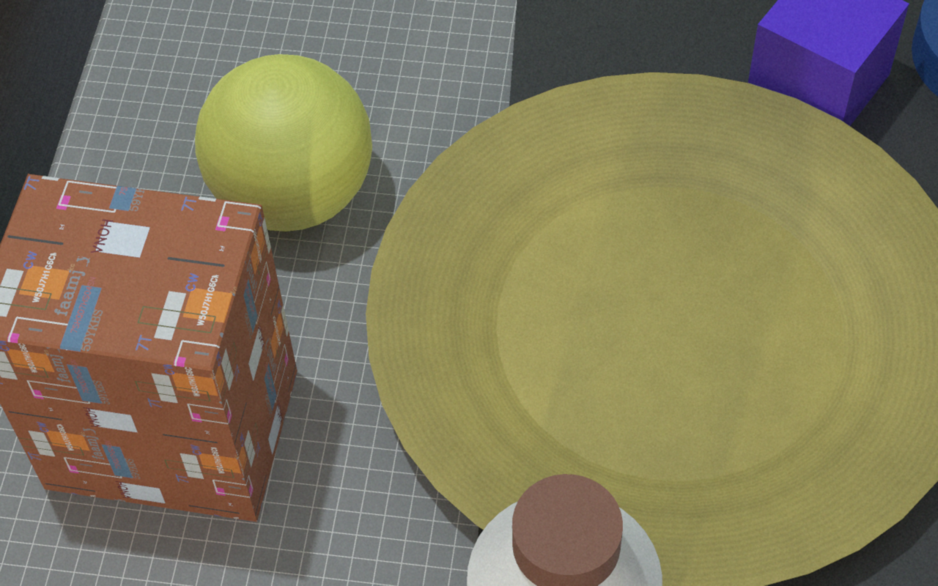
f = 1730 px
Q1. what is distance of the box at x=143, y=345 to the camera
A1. 52.1 cm

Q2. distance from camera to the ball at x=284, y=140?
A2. 62.1 cm

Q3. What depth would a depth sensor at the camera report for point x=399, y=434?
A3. 60.2 cm

